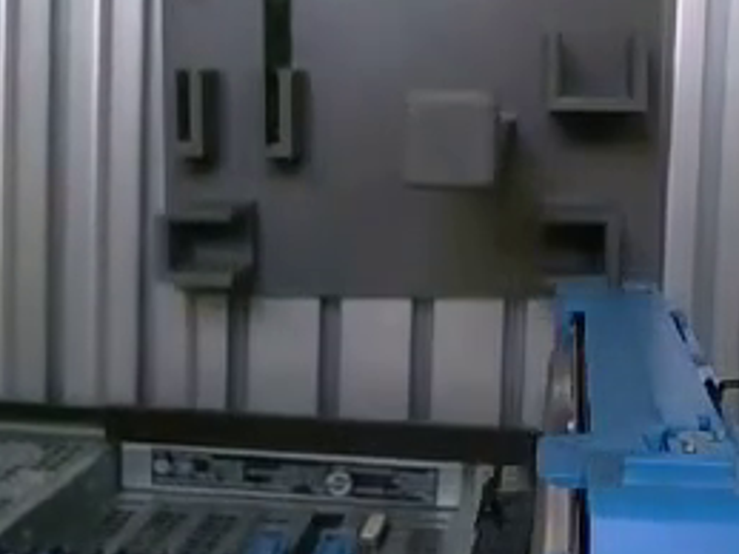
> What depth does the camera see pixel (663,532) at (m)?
0.10
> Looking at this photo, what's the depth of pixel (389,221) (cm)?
47
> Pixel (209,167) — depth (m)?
0.48
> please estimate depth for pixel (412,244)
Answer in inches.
19
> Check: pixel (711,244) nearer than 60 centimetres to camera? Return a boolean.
True
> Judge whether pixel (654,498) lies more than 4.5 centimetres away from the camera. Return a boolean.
True
